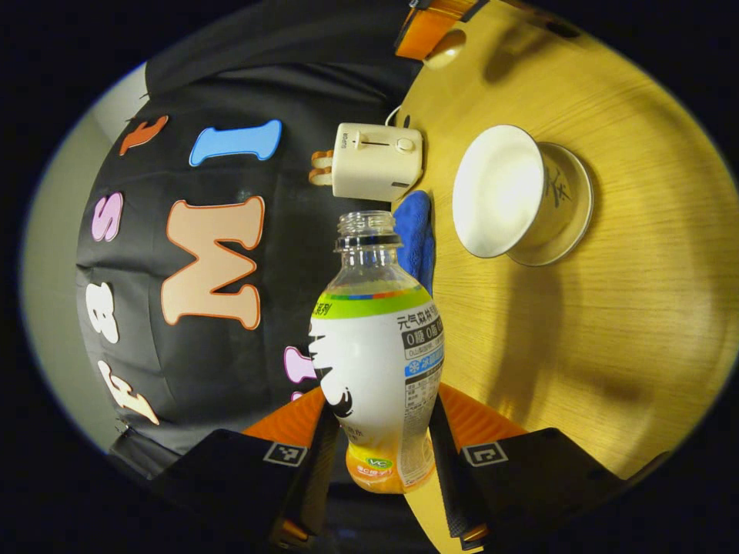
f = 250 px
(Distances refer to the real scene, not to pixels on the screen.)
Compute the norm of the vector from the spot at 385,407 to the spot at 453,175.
About 0.348 m.

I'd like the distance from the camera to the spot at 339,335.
About 0.088 m.

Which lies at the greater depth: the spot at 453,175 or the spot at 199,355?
The spot at 199,355.

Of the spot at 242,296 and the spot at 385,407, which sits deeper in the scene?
The spot at 242,296.

